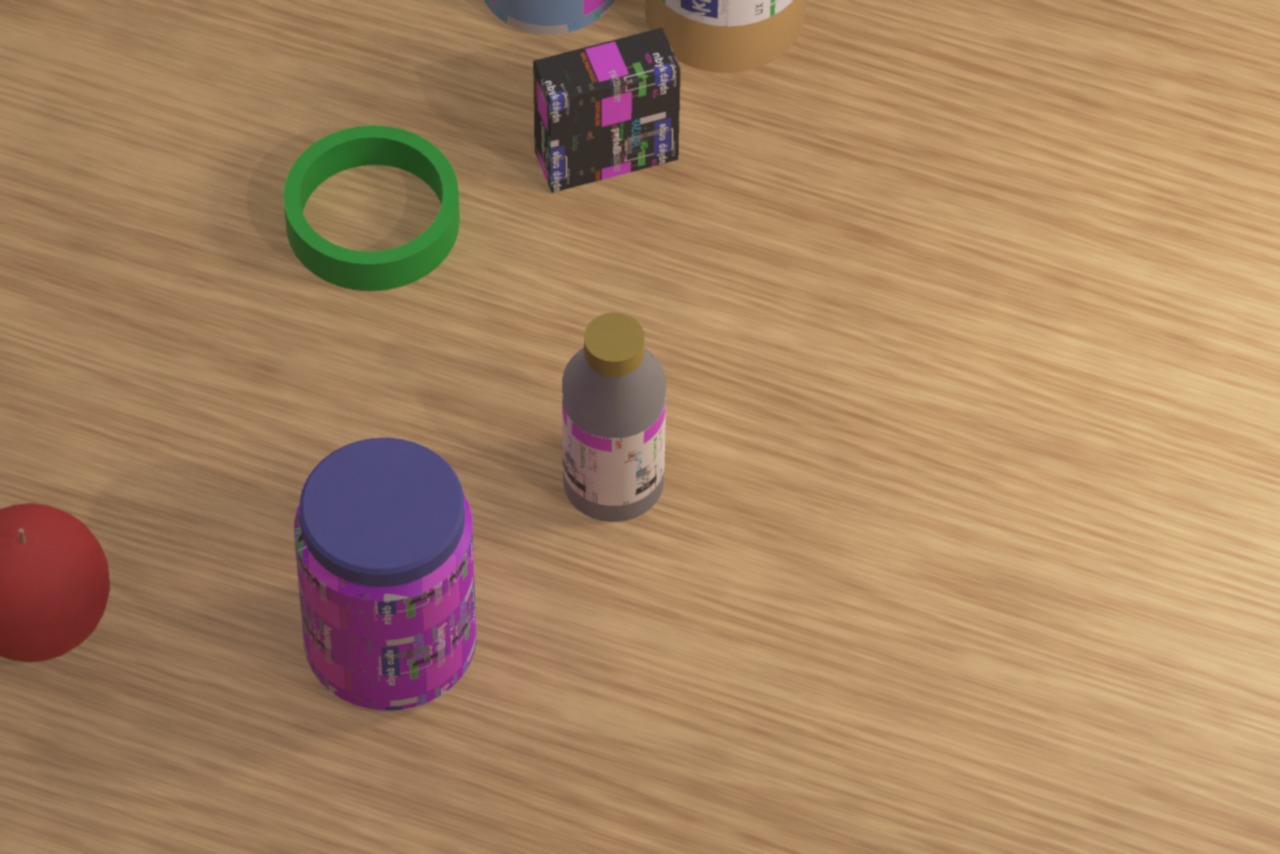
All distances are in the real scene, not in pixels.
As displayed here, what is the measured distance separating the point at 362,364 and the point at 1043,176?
1.256 ft

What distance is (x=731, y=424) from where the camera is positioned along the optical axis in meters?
2.600

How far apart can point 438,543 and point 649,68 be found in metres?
0.349

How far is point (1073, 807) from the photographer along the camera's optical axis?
8.102ft

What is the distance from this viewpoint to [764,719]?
98.32 inches

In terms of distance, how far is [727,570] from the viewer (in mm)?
2548

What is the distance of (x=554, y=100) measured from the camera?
2621 millimetres

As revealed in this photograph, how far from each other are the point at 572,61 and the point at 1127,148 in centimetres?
30.9

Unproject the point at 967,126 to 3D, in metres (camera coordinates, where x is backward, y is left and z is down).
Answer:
(-2.714, -0.177, -0.162)

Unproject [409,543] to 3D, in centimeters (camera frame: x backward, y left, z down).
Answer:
(-240.5, 11.0, 5.6)

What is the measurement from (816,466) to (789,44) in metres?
0.277

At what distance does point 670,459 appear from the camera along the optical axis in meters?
2.587

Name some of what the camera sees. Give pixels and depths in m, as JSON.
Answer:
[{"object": "box", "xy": [606, 109], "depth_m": 2.642}]

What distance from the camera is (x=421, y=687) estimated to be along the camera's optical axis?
8.138ft

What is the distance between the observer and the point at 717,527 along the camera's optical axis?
100.91 inches

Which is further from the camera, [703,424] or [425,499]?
[703,424]

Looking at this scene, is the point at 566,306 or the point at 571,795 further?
the point at 566,306
